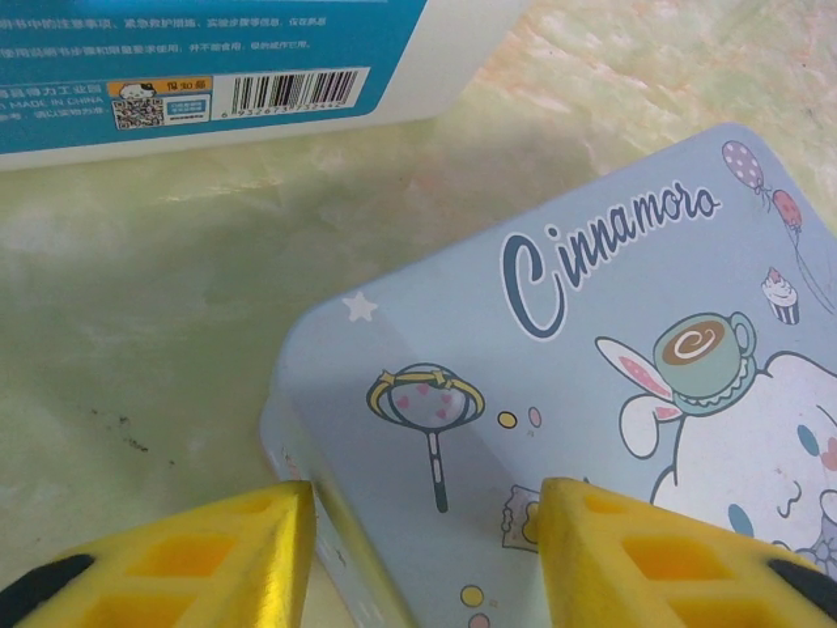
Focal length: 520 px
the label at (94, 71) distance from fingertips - 12.0 cm
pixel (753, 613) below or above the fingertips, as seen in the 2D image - below
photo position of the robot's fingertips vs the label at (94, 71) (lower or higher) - lower
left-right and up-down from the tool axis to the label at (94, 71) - left 7.9 cm; up 6.4 cm
